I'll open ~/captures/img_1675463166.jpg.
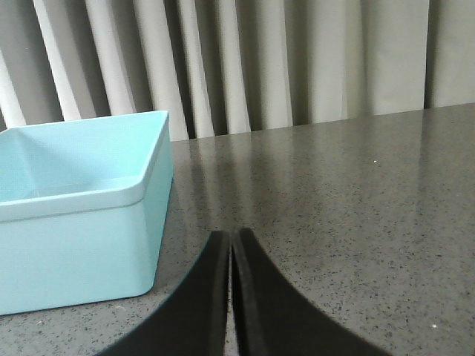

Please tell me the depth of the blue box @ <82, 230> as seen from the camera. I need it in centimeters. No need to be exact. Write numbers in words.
twenty-seven centimetres
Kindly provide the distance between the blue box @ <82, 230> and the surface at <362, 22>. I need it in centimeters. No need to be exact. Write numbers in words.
sixty-eight centimetres
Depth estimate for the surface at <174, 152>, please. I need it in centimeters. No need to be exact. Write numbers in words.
sixty-nine centimetres
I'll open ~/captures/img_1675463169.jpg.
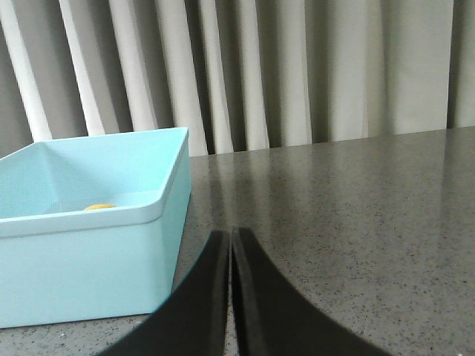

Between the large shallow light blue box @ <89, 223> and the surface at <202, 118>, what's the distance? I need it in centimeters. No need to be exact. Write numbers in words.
fifty-three centimetres
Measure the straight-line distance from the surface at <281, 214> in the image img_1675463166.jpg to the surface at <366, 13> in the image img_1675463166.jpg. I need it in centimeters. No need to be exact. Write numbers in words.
fifty-two centimetres
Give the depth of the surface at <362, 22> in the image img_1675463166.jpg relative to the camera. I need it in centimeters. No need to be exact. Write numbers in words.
seventy-four centimetres
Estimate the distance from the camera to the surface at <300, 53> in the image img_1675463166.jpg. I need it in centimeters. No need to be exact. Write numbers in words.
seventy-six centimetres
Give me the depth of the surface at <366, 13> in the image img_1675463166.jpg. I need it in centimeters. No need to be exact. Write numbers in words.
seventy-three centimetres
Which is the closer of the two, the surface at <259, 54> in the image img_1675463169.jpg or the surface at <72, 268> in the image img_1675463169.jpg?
the surface at <72, 268> in the image img_1675463169.jpg
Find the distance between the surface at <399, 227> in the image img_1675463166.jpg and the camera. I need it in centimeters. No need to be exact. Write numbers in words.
thirty-seven centimetres
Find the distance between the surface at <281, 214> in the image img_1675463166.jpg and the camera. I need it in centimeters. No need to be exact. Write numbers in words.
forty-two centimetres
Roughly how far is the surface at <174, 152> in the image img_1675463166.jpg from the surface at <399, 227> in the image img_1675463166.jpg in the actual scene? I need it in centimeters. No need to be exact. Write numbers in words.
forty-three centimetres
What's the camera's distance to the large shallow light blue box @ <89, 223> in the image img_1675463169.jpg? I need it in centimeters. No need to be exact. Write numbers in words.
twenty-seven centimetres
